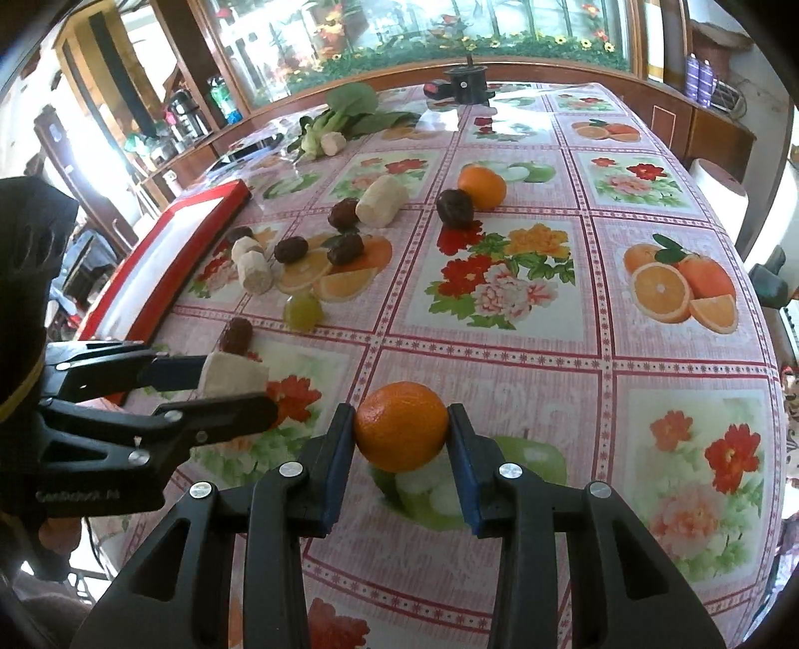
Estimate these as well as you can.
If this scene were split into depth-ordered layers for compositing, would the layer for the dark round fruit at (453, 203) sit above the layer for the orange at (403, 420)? no
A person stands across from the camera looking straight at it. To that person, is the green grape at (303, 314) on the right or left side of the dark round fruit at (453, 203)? right
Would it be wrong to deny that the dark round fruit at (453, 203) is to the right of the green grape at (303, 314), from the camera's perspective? yes
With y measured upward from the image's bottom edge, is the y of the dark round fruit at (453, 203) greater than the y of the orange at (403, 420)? yes
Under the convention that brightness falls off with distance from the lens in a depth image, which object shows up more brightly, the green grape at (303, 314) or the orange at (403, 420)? the orange
